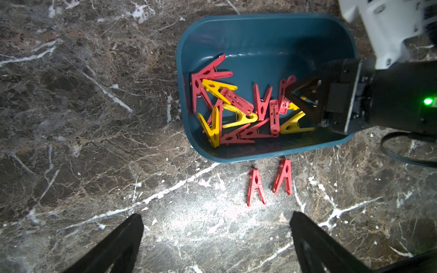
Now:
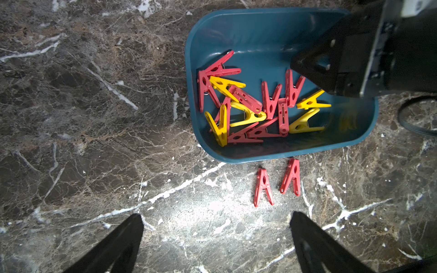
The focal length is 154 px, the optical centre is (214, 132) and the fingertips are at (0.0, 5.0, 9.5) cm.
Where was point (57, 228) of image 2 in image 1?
[52, 229]
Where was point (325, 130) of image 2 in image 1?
[315, 130]
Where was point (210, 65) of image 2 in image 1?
[203, 69]
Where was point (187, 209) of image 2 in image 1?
[181, 210]
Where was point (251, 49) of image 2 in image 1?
[243, 52]
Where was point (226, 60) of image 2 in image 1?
[218, 64]
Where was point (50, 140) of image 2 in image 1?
[45, 143]
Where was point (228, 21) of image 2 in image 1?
[219, 27]
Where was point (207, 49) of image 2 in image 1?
[199, 53]
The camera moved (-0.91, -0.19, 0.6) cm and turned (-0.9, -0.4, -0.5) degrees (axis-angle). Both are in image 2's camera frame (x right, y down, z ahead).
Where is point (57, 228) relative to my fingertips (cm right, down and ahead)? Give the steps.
Same point in image 1: (52, 229)
Lens distortion: small
Without the rotation = (52, 229) rotated by (0.9, 0.4, 0.5) degrees = (55, 224)
Parallax in y = 224 − 228 = -4 px, too small to triangulate
Estimated depth ≈ 20.5 cm
Right of the camera ≈ -21.1 cm
Down from the camera ≈ 12.1 cm
Offset = (right, down, depth) − fingertips = (-21.1, 12.1, 20.5) − (0.0, 5.0, 9.5) = (-21.1, 7.1, 11.0) cm
Between the fingers? no
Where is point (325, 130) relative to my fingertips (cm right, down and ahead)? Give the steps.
Same point in image 1: (315, 130)
Lens distortion: small
Without the rotation = (315, 130) rotated by (0.9, 0.4, 0.5) degrees = (317, 128)
Parallax in x = 317 − 325 = -8 px, too small to triangulate
Estimated depth ≈ 24.4 cm
Right of the camera = (x − centre x) × depth ÷ focal length = (325 − 214) × 24.4 ÷ 154 = 17.6 cm
Down from the camera = (y − centre y) × depth ÷ focal length = (130 − 132) × 24.4 ÷ 154 = -0.3 cm
Offset = (right, down, depth) − fingertips = (17.6, -0.3, 24.4) − (0.0, 5.0, 9.5) = (17.6, -5.3, 14.9) cm
Between the fingers? no
